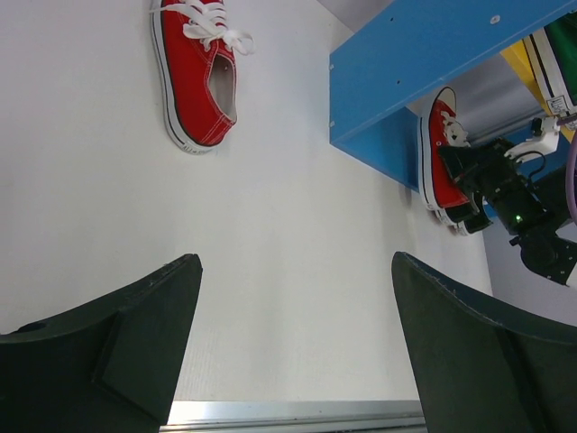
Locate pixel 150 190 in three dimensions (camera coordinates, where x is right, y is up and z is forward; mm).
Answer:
(-148, 27, 364)

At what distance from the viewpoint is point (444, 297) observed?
0.313 ft

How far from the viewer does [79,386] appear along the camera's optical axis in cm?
6.8

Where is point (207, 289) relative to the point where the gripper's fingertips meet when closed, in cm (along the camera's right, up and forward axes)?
(-9.2, -5.8, 22.6)

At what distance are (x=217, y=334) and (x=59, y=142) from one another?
0.785 feet

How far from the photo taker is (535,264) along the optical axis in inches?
19.55

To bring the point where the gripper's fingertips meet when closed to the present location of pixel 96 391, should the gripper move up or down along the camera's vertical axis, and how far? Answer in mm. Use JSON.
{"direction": "down", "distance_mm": 18}

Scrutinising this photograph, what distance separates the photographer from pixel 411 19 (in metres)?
0.51

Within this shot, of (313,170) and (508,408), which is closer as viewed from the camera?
(508,408)

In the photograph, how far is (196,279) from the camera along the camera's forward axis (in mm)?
145

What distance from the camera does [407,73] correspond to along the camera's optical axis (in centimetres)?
48.9

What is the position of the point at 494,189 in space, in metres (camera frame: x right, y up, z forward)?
(0.315, 0.043, 0.547)

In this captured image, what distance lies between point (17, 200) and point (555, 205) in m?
0.63

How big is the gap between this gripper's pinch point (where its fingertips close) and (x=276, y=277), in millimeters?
295

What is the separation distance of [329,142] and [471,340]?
52.6 centimetres

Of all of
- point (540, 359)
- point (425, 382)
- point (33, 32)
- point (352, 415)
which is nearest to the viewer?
point (540, 359)

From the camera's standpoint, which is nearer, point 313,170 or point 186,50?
point 186,50

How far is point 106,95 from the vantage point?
36.3cm

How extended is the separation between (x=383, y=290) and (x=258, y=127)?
320 millimetres

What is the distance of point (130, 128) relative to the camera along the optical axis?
36.9 cm

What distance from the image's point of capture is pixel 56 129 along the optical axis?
1.058 ft

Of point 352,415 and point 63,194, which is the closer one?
point 63,194

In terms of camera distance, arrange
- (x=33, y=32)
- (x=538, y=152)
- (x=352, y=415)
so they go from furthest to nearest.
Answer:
(x=538, y=152)
(x=352, y=415)
(x=33, y=32)

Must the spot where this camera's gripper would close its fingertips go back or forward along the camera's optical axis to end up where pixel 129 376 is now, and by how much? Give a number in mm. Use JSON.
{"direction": "back", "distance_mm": 61}

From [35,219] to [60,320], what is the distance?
269mm

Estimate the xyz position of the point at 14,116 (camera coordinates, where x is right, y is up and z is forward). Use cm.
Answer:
(-24.3, 8.8, 30.4)

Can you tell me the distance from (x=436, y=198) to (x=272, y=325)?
1.267ft
